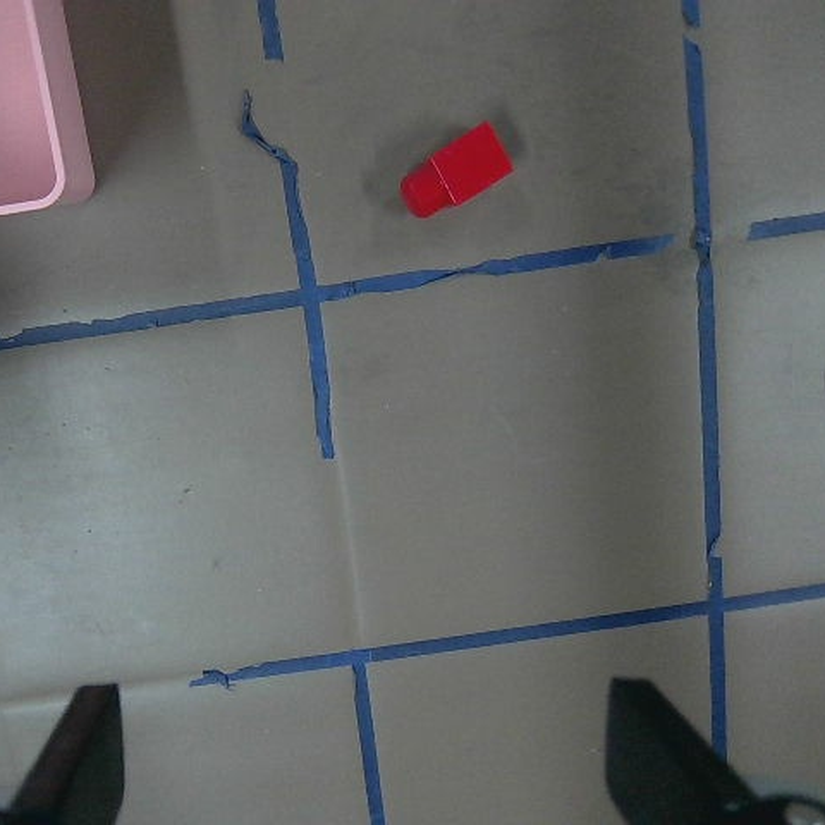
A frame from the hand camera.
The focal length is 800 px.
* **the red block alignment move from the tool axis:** Right: 0.073 m / up: 0.159 m.
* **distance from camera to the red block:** 0.436 m.
